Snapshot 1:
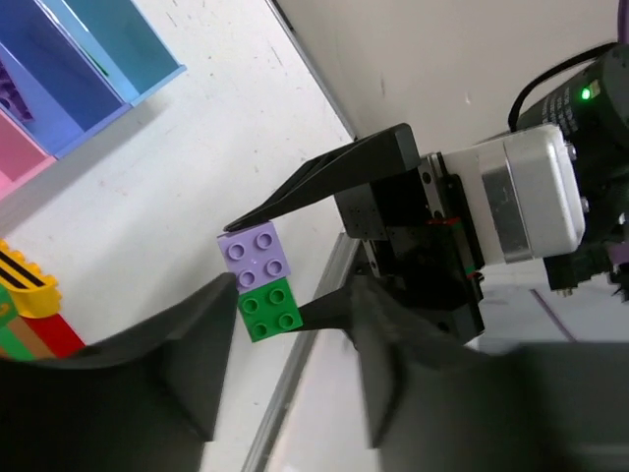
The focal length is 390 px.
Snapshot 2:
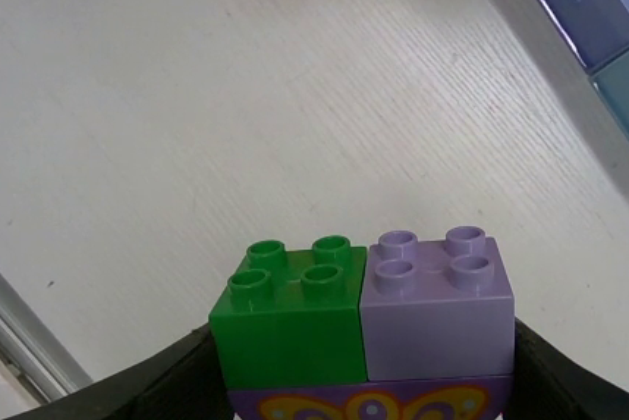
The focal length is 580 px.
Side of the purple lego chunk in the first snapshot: left.
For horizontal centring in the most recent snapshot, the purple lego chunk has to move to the left.
